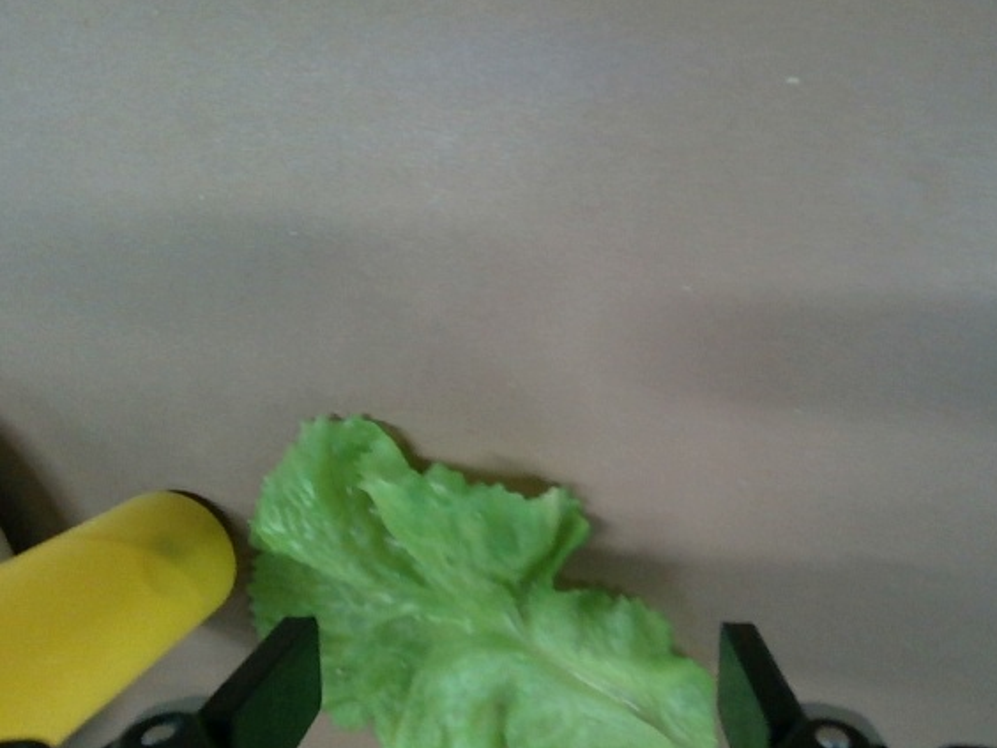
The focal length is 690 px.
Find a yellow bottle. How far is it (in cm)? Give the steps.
Position in the image: (99, 598)
Opposite edges: (38, 545), (144, 671)
Size in the image = sqrt((144 - 38)^2 + (671 - 545)^2) = 165 px
Real size: about 4.6 cm
Depth = focal length * real size / size in the image = 690 * 4.6 / 165 = 19.2 cm
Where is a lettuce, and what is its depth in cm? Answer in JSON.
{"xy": [456, 651], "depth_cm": 21.3}
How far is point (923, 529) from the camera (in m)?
0.20
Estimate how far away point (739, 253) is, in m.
0.19
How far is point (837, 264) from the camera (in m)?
0.18
